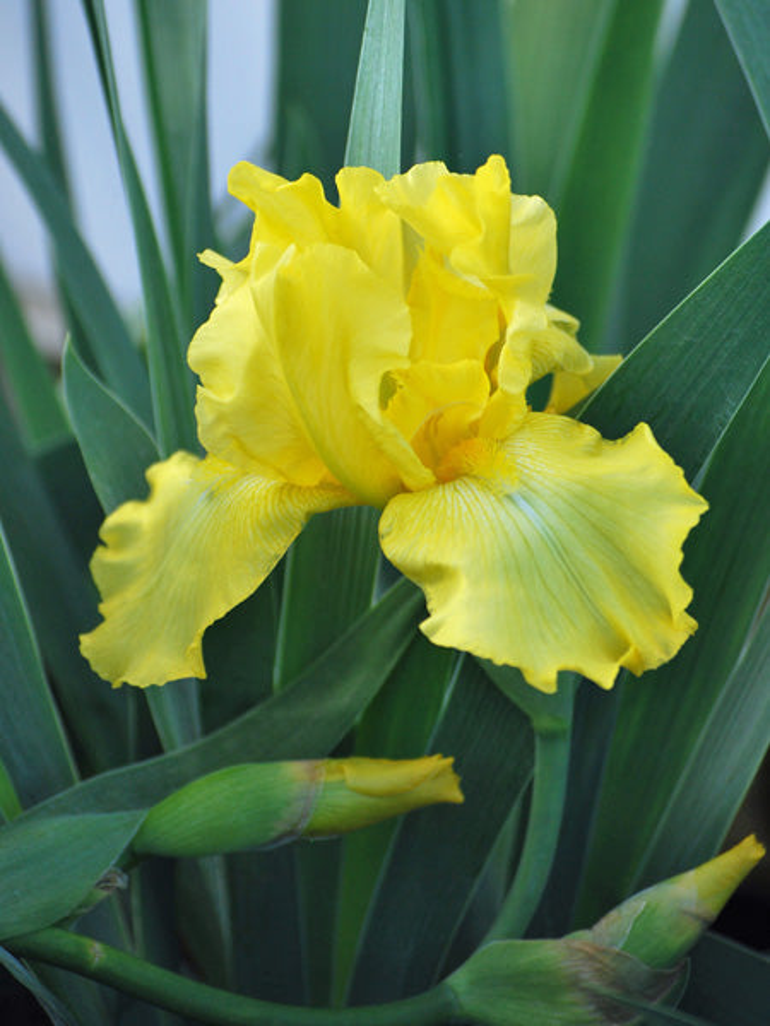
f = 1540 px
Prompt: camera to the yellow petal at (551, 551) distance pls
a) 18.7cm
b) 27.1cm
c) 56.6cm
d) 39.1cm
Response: b

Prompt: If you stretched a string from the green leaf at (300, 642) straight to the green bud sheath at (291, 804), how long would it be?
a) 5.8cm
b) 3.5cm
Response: a

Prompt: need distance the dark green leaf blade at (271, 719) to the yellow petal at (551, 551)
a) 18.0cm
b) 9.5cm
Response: b

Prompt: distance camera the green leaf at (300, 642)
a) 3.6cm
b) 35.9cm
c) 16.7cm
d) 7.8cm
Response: b

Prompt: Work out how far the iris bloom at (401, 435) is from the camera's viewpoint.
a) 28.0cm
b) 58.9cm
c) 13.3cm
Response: a

